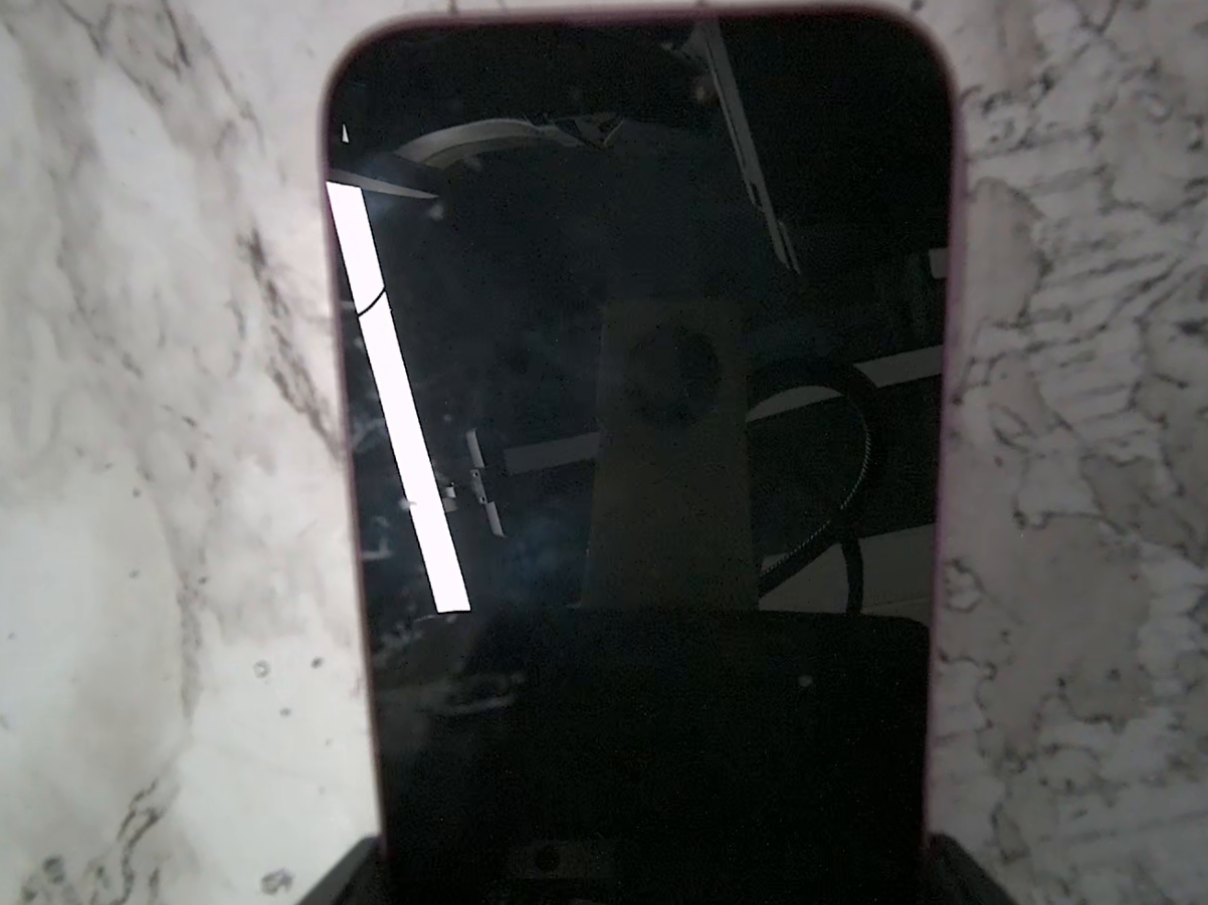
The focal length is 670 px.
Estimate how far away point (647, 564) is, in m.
0.091
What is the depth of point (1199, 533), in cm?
9.0
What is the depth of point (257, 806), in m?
0.096
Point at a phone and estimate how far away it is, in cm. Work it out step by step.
Location: (639, 439)
Opposite edges: (363, 563), (933, 561)
Size in pixels = sqrt((933 - 363)**2 + (563 - 561)**2) = 570 px
Actual size ~ 7.7 cm
Depth = focal length * actual size / size in pixels = 670 * 7.7 / 570 = 9.1 cm
